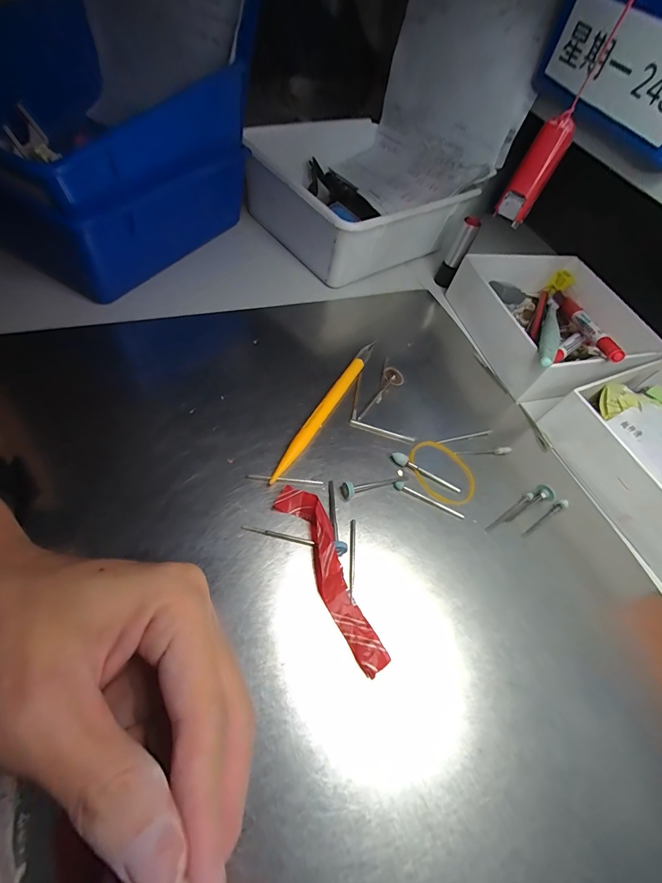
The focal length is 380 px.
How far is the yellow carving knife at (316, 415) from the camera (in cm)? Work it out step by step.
Edges: (372, 344), (269, 484)
Real size across the line of sight ≈ 11.4 cm
Size in pixels = √((372 - 269)² + (484 - 344)²) = 174 px
Distance from the camera = focal length · real size / size in pixels = 380 · 11.4 / 174 = 24.9 cm
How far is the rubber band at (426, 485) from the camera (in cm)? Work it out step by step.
Edges: (413, 445), (470, 502)
Real size across the line of sight ≈ 5.1 cm
Size in pixels = √((470 - 413)² + (502 - 445)²) = 81 px
Distance from the camera = focal length · real size / size in pixels = 380 · 5.1 / 81 = 23.9 cm
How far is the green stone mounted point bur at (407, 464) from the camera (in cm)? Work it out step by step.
Edges: (391, 453), (458, 493)
Real size across the line of sight ≈ 4.8 cm
Size in pixels = √((458 - 391)² + (493 - 453)²) = 78 px
Distance from the camera = focal length · real size / size in pixels = 380 · 4.8 / 78 = 23.4 cm
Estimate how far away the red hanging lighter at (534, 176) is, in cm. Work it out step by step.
Edges: (569, 110), (504, 218)
Real size across the line of sight ≈ 6.4 cm
Size in pixels = √((569 - 504)² + (218 - 110)²) = 126 px
Distance from the camera = focal length · real size / size in pixels = 380 · 6.4 / 126 = 19.3 cm
